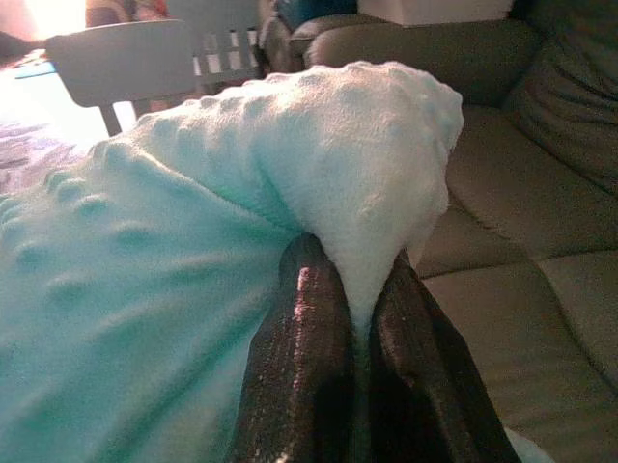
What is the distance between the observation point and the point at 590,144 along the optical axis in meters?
0.835

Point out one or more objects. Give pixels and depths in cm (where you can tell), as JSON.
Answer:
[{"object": "pillow", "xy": [319, 155], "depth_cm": 8.6}, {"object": "sofa seat", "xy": [502, 193]}]

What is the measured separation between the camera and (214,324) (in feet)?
0.289

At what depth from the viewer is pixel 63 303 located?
0.090m

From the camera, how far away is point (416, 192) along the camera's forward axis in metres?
0.082

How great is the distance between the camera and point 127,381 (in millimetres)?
77

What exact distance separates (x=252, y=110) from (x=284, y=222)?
3.8 centimetres

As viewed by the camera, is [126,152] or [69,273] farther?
[126,152]

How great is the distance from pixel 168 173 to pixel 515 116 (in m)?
1.086

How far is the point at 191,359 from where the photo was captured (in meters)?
0.081

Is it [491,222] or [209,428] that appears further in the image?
[491,222]

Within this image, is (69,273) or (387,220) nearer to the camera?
(387,220)

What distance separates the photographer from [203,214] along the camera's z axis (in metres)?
0.107

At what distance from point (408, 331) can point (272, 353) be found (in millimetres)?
22

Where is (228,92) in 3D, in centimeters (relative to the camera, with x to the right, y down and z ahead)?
(-2.9, -4.7, 14.0)

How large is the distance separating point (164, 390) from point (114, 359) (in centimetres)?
1.3

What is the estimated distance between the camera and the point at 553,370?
19.96 inches

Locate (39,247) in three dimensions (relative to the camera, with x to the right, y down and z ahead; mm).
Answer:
(-73, 6, 105)
